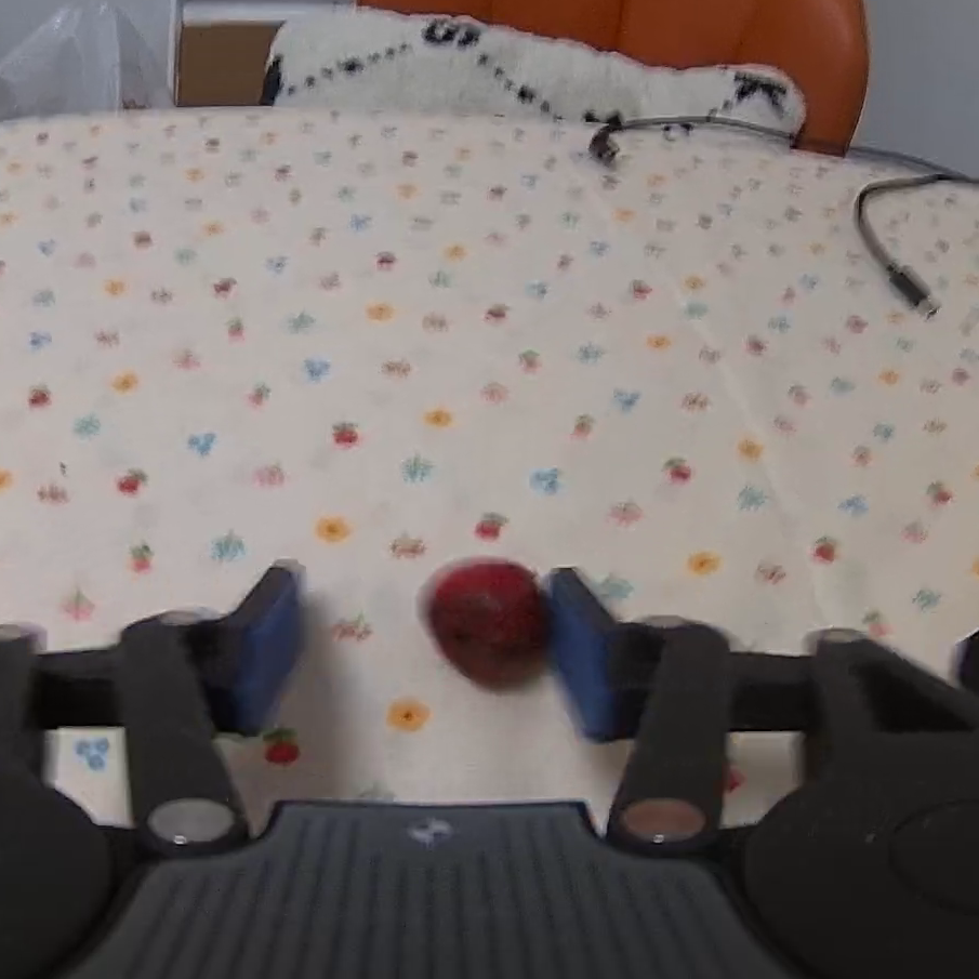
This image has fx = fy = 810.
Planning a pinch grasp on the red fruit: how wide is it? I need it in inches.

0.9

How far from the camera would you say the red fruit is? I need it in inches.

5.8

